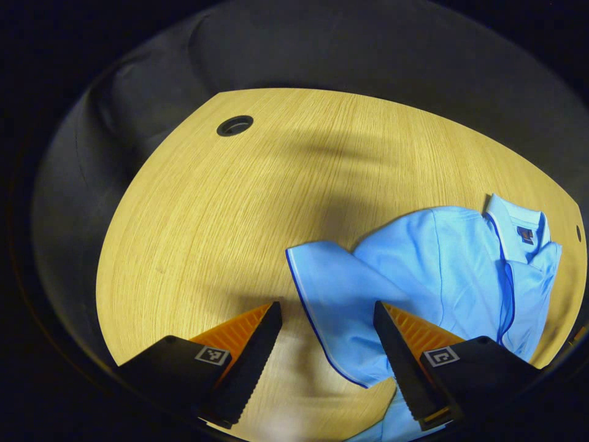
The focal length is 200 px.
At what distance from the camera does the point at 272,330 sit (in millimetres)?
125

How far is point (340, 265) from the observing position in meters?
0.154

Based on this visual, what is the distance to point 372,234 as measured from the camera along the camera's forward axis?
16.3 centimetres

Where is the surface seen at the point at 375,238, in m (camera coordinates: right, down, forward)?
(0.070, 0.017, 0.161)

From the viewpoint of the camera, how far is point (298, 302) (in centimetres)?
15.2

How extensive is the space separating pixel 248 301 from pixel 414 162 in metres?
0.250

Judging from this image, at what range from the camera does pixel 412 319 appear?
0.096 meters

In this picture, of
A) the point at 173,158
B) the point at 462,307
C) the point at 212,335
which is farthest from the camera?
the point at 173,158

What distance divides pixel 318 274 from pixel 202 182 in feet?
0.601

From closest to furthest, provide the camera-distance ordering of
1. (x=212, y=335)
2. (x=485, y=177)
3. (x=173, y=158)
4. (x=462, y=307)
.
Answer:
(x=212, y=335)
(x=462, y=307)
(x=485, y=177)
(x=173, y=158)

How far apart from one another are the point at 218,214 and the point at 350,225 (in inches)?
5.30

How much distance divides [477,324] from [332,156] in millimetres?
268

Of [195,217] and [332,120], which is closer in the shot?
[195,217]

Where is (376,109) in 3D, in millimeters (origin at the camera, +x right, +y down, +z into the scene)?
(125, -212, 254)

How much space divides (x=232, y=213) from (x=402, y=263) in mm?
174

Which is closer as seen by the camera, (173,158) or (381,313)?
(381,313)

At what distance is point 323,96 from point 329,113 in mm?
69

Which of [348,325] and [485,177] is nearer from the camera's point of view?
[348,325]

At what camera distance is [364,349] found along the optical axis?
11.8 centimetres

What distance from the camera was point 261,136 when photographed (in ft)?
0.798

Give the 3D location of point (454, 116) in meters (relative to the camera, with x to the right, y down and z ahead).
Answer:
(0.274, -0.222, 0.217)

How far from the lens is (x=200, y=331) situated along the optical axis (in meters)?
0.149

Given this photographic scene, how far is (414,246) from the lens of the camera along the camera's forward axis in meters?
0.154
